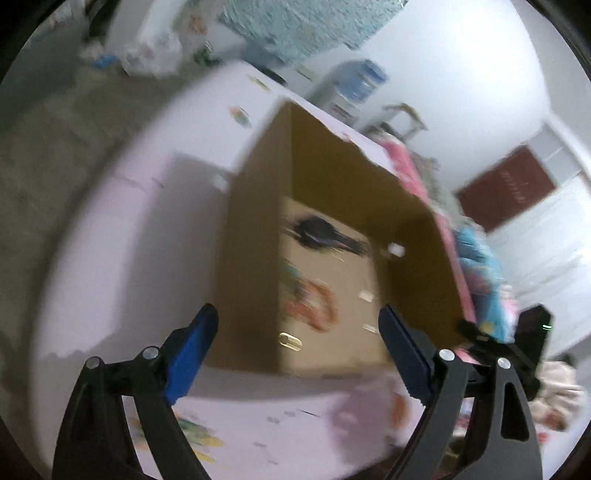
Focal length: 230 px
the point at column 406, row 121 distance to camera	169.6 cm.
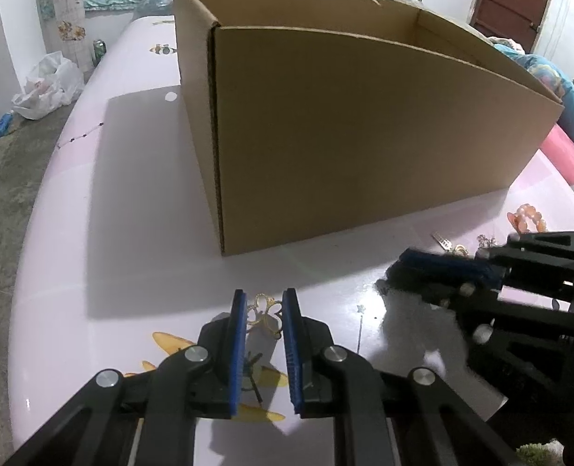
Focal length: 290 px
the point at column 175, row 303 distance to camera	12.2 cm.
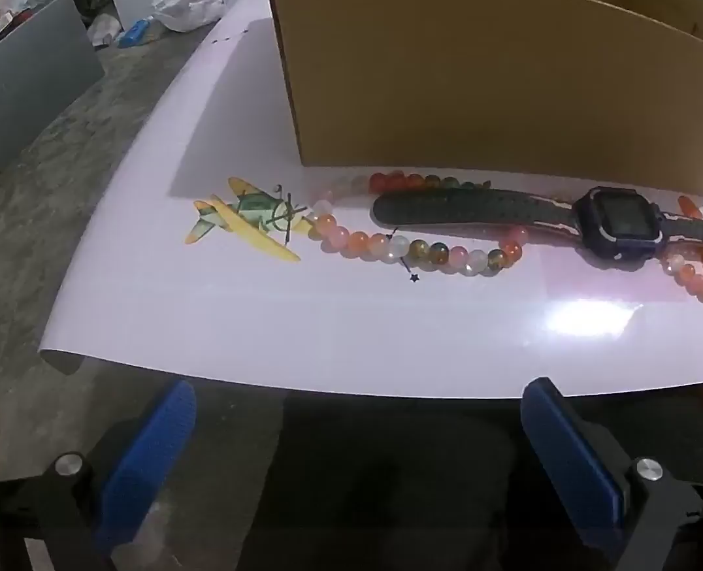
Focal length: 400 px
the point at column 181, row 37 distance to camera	117.8 cm.
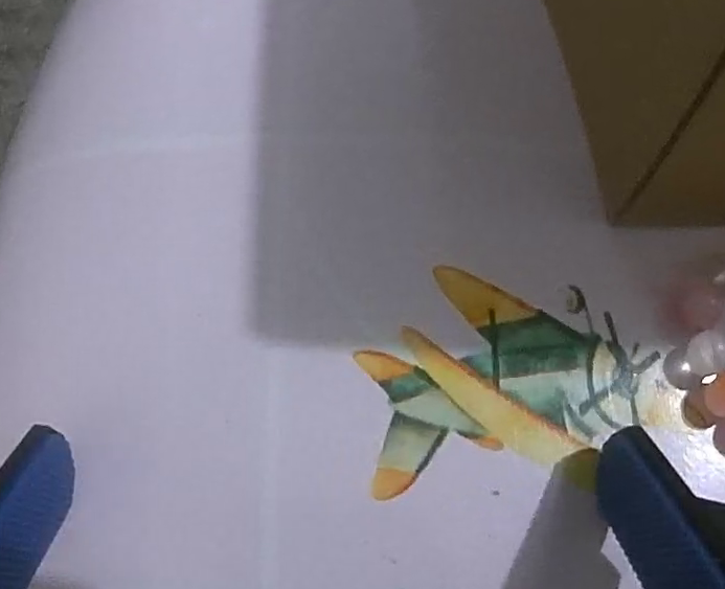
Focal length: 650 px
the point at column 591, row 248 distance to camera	12.8 cm.
